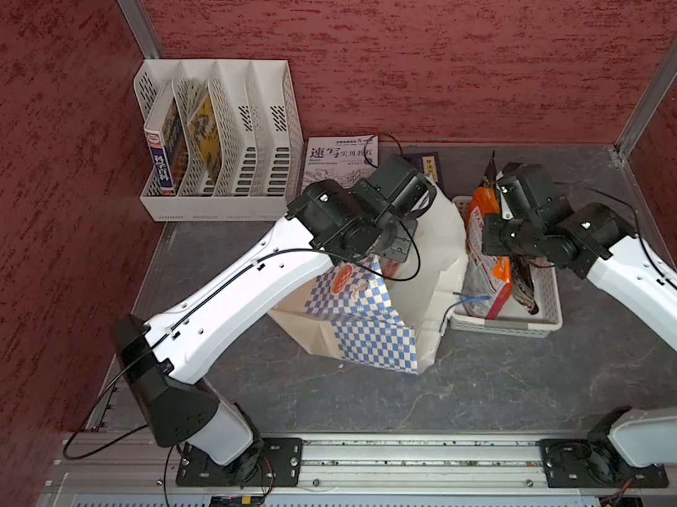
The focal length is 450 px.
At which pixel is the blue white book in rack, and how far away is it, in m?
(164, 127), 0.937 m
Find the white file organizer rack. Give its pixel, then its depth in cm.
(202, 116), 99.8 cm
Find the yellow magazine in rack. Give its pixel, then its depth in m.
(202, 125), 1.009 m
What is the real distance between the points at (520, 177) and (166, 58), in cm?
88.8
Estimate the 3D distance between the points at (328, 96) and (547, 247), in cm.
76.3
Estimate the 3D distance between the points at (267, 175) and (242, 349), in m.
0.449
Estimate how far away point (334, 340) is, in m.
0.800
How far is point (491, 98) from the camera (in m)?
1.153
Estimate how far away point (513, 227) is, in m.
0.655
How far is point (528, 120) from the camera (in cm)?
121.0
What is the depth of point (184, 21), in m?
0.987
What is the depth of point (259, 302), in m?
0.437
